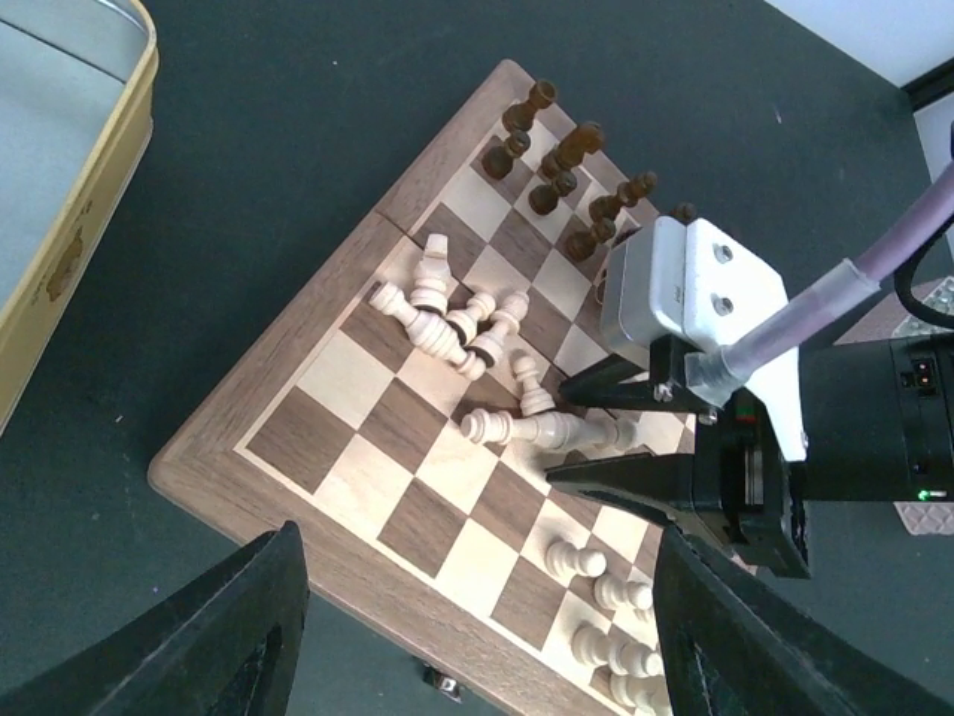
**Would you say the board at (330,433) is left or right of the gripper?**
Left

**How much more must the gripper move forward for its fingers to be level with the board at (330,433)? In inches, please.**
4.8 inches

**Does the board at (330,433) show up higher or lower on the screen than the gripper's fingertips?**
Higher

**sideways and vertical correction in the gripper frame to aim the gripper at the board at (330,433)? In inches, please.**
Left: 2.4 inches / down: 2.1 inches

